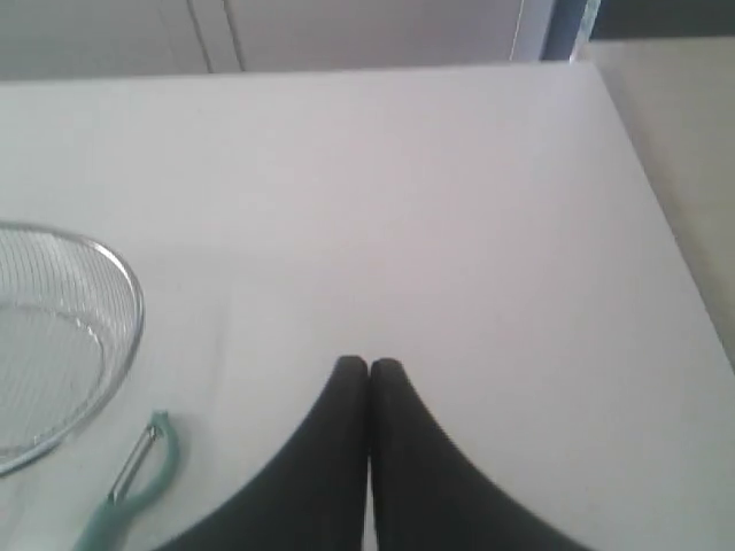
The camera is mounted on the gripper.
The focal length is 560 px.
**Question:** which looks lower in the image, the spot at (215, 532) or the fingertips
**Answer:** The spot at (215, 532).

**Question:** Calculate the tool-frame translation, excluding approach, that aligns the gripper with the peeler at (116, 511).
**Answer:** Left by 161 millimetres and down by 213 millimetres.

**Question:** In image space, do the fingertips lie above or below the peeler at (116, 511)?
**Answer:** Above.

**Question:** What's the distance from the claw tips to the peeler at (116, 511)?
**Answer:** ~326 millimetres.

